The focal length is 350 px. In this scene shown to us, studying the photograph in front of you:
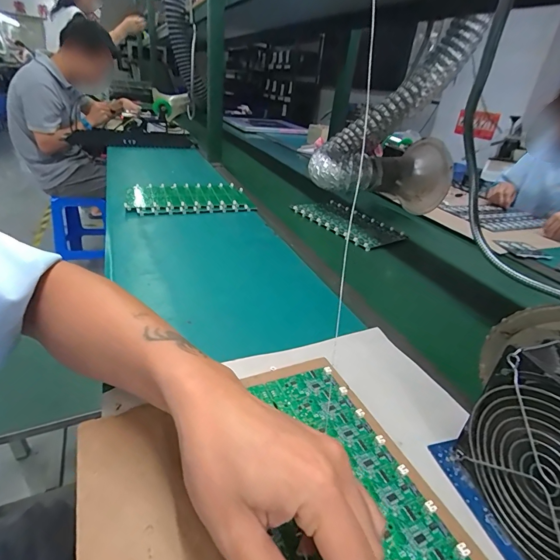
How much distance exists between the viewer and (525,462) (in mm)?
229

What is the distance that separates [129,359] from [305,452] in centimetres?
13.9

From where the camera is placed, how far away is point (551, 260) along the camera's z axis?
0.70 meters

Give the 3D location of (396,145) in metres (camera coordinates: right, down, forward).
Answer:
(0.342, -0.393, 1.024)

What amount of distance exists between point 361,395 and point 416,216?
657mm

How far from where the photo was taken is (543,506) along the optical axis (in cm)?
21.9

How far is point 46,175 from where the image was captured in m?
1.61

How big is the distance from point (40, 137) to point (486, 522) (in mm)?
1866

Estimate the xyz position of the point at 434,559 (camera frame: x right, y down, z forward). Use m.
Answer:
(0.098, 0.178, 0.222)

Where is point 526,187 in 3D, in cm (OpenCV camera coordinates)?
(79.4, -29.9, 112.6)

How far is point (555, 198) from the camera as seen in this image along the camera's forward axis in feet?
3.25

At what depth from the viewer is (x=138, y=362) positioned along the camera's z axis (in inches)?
9.46

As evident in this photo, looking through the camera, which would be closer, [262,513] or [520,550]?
[262,513]

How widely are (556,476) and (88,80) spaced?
6.524 ft

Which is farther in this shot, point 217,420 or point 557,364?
point 557,364

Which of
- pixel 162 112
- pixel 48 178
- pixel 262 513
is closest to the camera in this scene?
pixel 262 513

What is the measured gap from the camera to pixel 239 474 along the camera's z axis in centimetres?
17.6

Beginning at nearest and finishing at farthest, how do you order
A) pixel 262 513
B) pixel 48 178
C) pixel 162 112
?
1. pixel 262 513
2. pixel 162 112
3. pixel 48 178

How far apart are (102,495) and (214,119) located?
1039mm

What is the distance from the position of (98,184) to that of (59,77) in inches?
17.85

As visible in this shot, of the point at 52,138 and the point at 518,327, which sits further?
the point at 52,138

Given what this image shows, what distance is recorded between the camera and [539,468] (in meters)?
0.22

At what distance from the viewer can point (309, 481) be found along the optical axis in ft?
0.55
